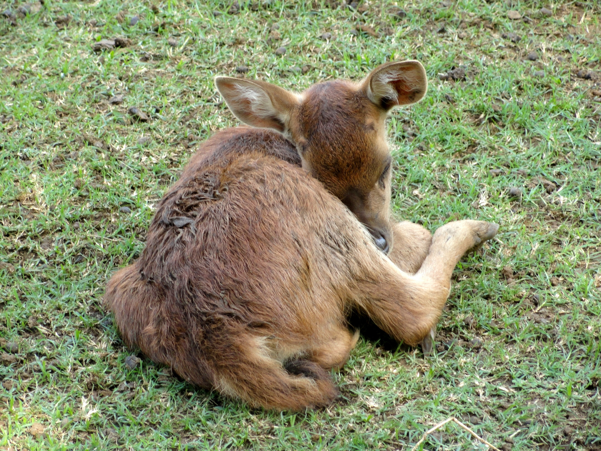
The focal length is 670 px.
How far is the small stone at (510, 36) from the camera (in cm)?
735.5
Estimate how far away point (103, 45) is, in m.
7.395
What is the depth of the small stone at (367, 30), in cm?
752.3
